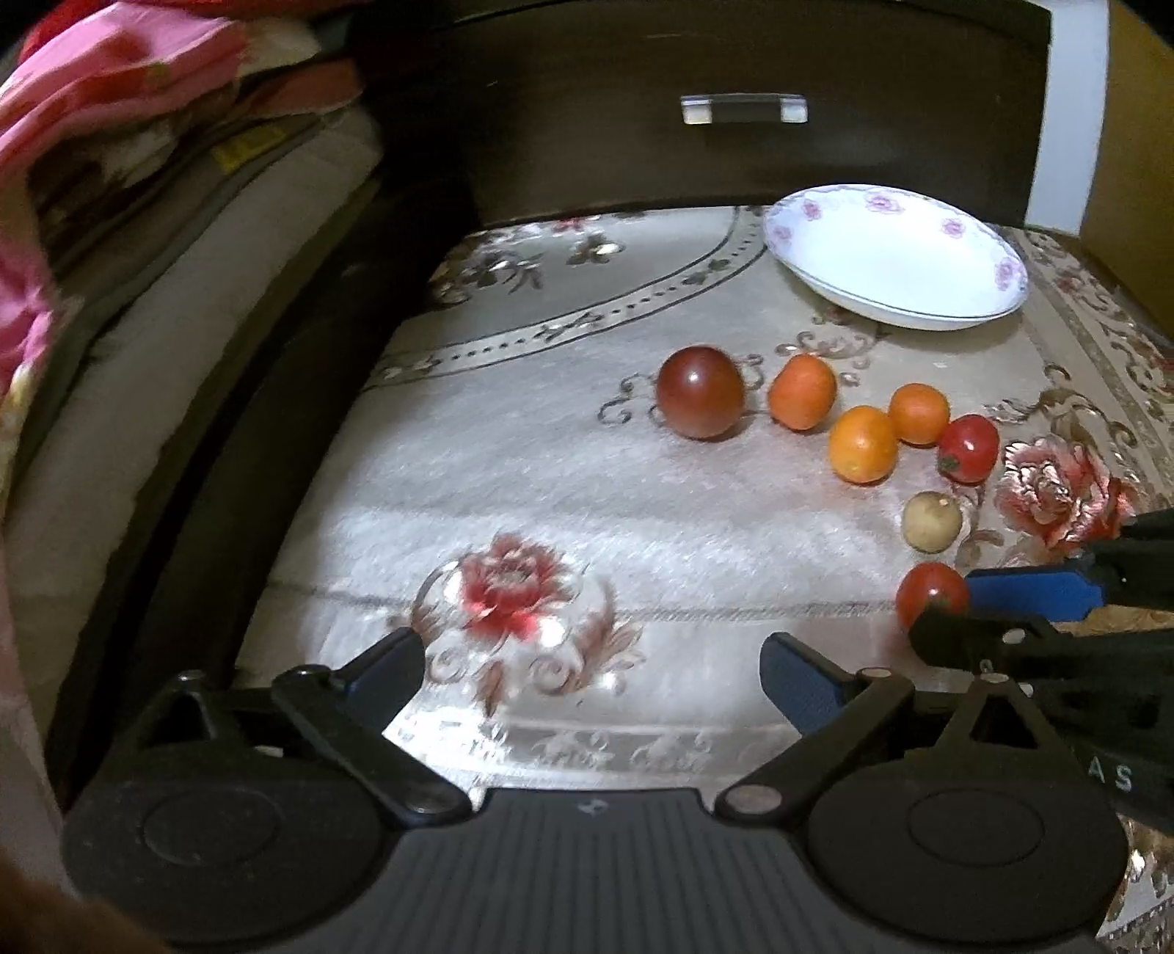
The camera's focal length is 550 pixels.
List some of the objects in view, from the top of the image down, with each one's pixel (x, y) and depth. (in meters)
1. white floral plate: [900, 257], 0.302 m
2. dark red tomato: [700, 390], 0.225 m
3. orange cherry tomato: [803, 392], 0.221 m
4. orange cherry tomato: [919, 413], 0.211 m
5. dark red tomato: [969, 446], 0.192 m
6. orange cherry tomato: [863, 448], 0.203 m
7. pale beige round fruit: [932, 521], 0.179 m

